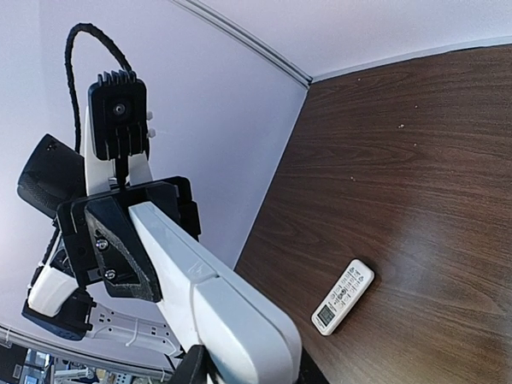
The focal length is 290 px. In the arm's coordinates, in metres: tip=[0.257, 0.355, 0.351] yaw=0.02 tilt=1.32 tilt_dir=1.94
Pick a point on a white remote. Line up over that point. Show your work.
White remote: at (356, 277)
Where the gripper would land: (471, 356)
Offset right in the picture ~ -0.127 m
Offset up in the picture ~ 0.172 m
Picture right, in the arm's axes = (cos(yaw), sin(yaw)) = (cos(0.02), sin(0.02)) = (1.000, 0.020)
Picture up, in the arm's axes = (-sin(yaw), cos(yaw)) = (-0.020, 1.000)
Move = offset right * picture right + offset up * picture up = -0.127 * (1.000, 0.020) + 0.172 * (-0.020, 1.000) = (-0.130, 0.169) m
Goal = tip + move = (0.257, 0.355) + (-0.130, 0.169) = (0.127, 0.524) m
Distance to move = sqrt((-0.130)**2 + 0.169**2) = 0.213 m
Lined up before moving (within 0.02 m)? 0.213 >= 0.02, so no
